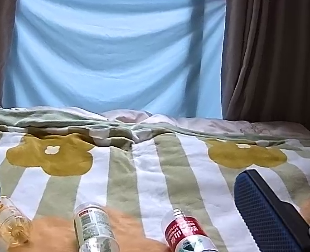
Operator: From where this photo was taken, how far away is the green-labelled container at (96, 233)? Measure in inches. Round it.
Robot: roughly 15 in
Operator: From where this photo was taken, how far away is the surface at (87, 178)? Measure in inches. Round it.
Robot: roughly 26 in
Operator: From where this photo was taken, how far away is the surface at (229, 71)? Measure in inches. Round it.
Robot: roughly 49 in
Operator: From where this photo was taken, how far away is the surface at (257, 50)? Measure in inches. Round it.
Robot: roughly 46 in
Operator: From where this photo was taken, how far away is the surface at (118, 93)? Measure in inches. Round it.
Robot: roughly 53 in
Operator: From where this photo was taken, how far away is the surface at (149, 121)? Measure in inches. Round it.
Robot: roughly 41 in
